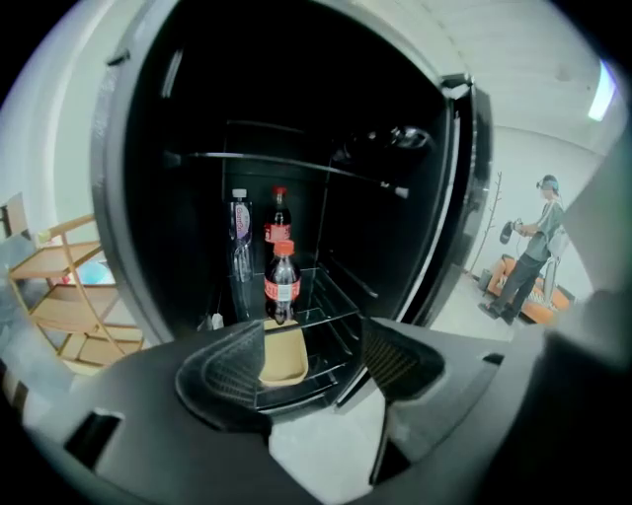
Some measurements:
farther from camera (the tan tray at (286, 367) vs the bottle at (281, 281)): the tan tray
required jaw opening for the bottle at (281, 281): 2 in
